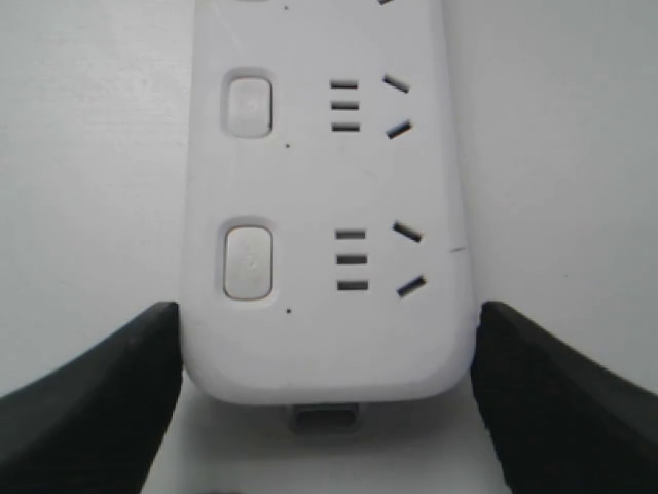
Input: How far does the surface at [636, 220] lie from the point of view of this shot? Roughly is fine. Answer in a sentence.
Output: From where the picture was taken, the surface at [636, 220] is about 17 cm away.
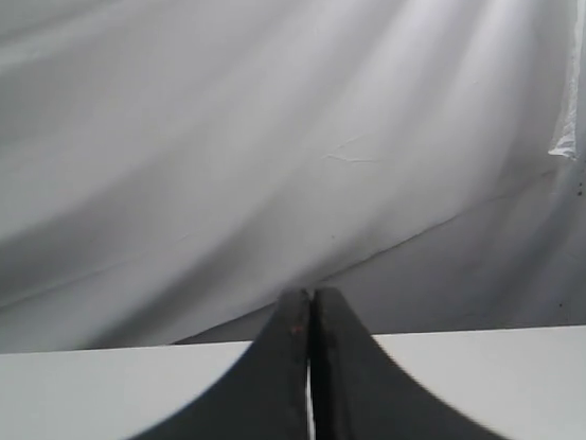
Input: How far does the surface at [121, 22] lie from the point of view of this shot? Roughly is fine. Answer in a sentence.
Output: From where the picture was taken, the surface at [121, 22] is about 84 cm away.
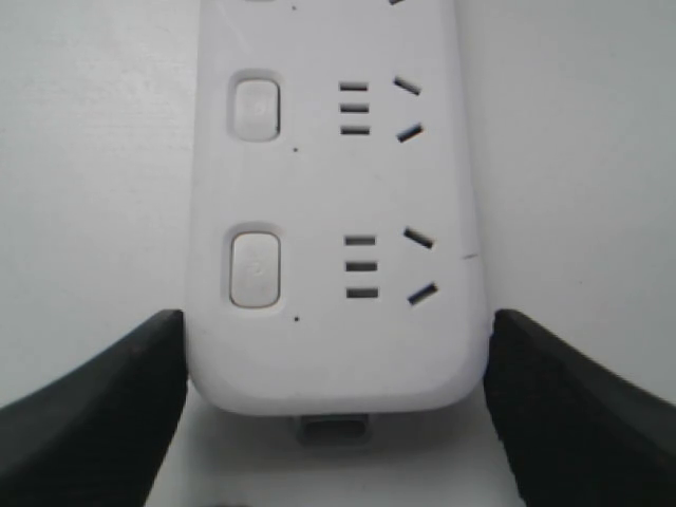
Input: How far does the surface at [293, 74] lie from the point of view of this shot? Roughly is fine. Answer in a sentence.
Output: From where the picture was taken, the surface at [293, 74] is about 14 cm away.
